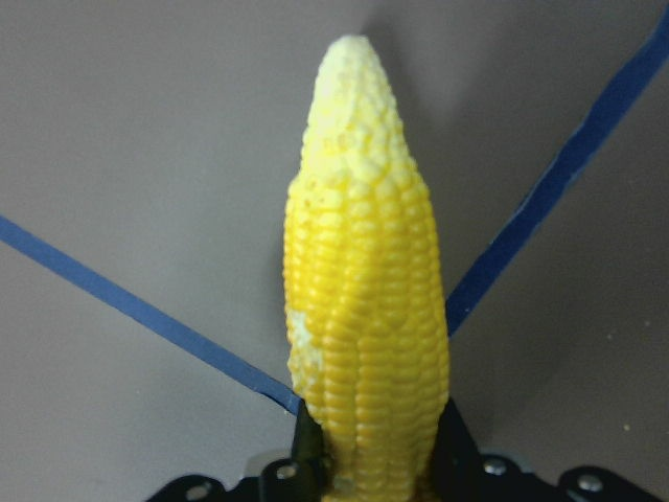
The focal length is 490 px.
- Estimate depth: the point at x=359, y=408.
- approx. 0.126 m
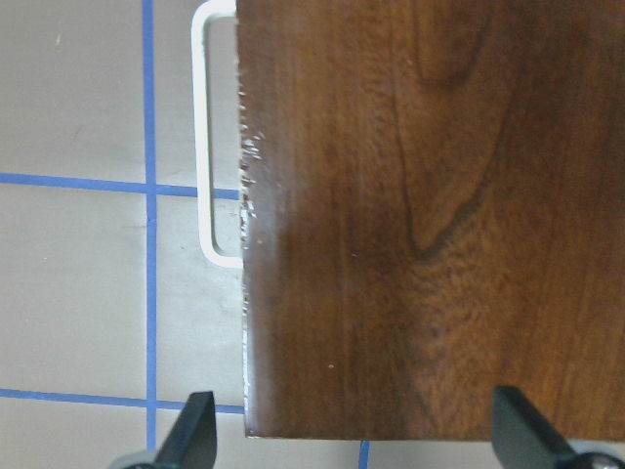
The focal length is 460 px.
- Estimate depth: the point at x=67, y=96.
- approx. 0.432 m
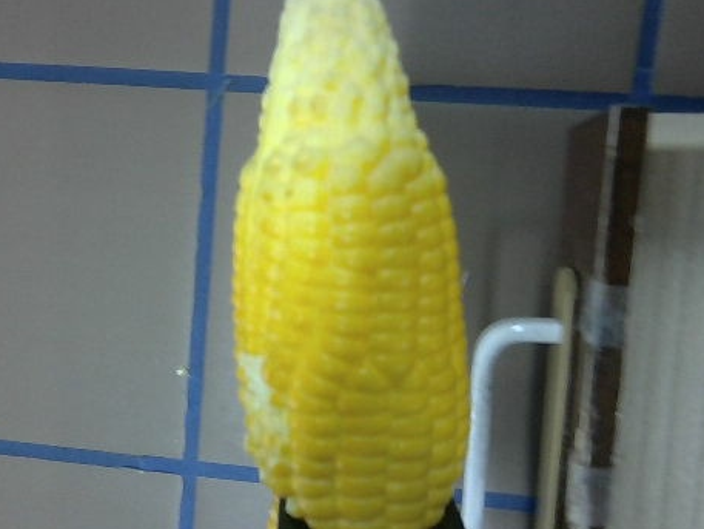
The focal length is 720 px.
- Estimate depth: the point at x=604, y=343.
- approx. 0.270 m
